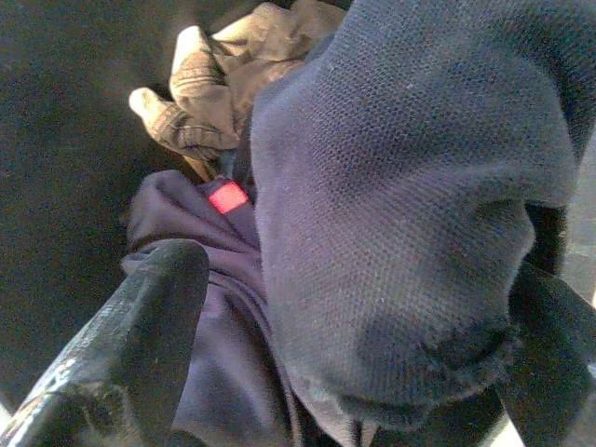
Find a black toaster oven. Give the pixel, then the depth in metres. Not in frame.
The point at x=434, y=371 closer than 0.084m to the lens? Yes.
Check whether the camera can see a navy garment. Yes.
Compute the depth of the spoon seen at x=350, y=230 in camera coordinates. No spoon visible.
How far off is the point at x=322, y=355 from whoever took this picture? 0.068m.
